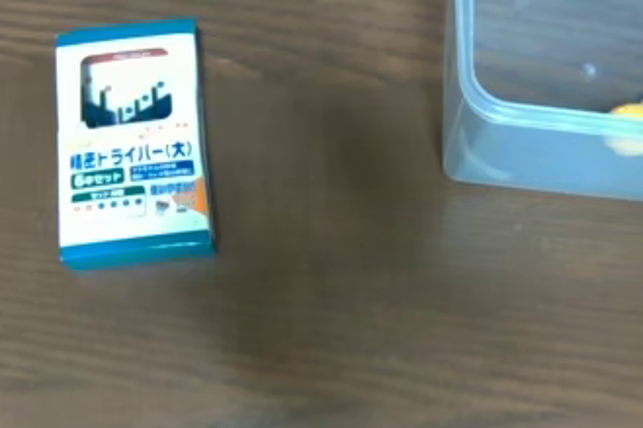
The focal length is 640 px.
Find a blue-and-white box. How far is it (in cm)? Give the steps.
Position in the image: (133, 182)
Edges: (59, 150), (203, 138)
Apparent size = √((203 − 59)² + (150 − 138)²) = 144 px
Physical size ≈ 7.6 cm
Distance = focal length × physical size ÷ apparent size = 640 × 7.6 ÷ 144 = 33.8 cm
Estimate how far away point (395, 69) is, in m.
0.371
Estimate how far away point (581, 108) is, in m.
0.366
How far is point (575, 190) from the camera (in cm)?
34.5
